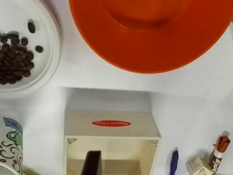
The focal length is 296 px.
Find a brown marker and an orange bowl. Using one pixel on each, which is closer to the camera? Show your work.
Brown marker: pixel (218, 155), depth ≈ 50.3 cm
Orange bowl: pixel (153, 49), depth ≈ 34.4 cm
Depths: 34.4 < 50.3
Closer to the camera: orange bowl
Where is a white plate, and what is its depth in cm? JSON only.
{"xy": [43, 70], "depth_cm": 37.3}
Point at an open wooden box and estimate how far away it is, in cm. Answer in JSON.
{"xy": [112, 125], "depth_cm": 40.9}
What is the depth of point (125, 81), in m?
0.412
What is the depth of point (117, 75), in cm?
40.5
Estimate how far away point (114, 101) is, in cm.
43.0
